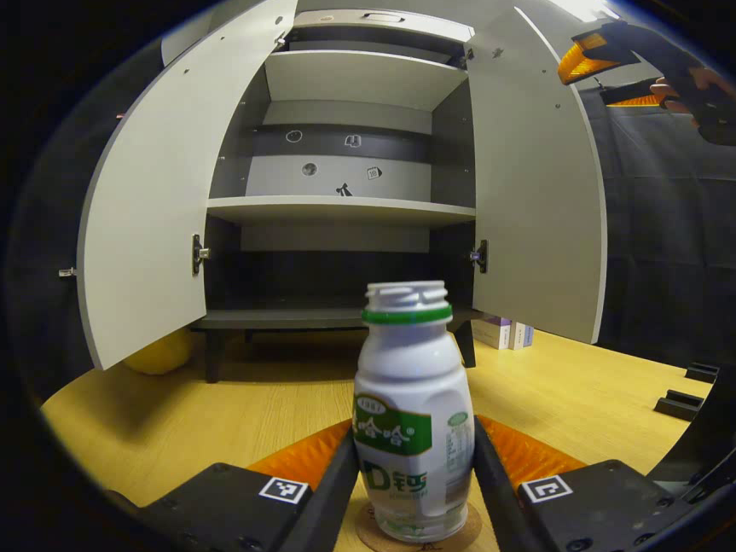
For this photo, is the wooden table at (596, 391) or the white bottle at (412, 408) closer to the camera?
The white bottle.
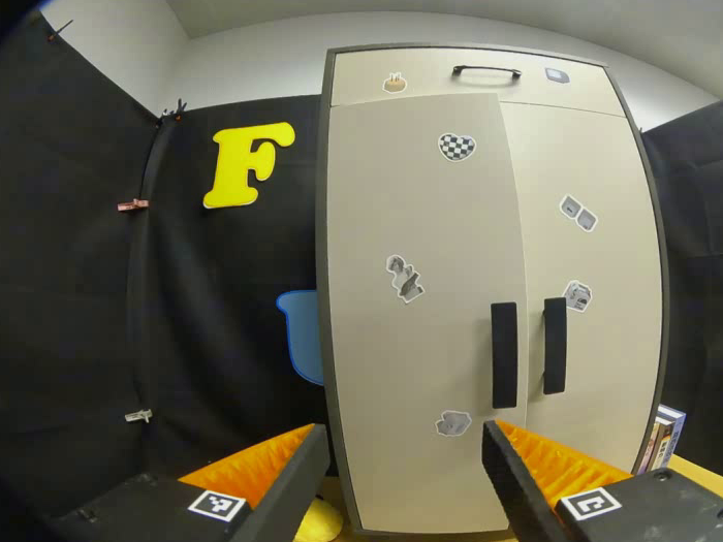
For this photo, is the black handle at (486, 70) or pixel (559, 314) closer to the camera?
Pixel (559, 314).
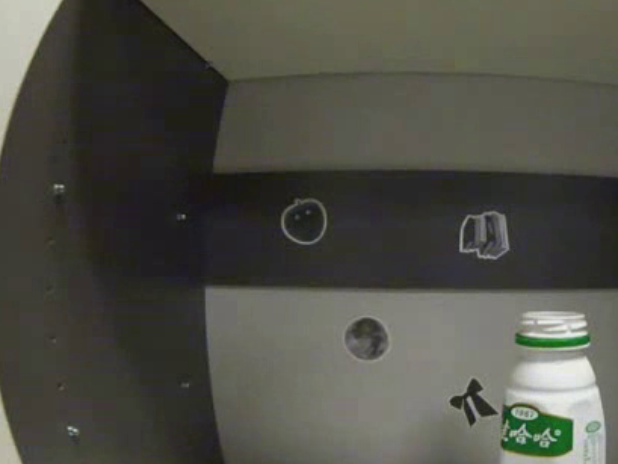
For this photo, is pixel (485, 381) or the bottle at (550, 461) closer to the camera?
The bottle at (550, 461).
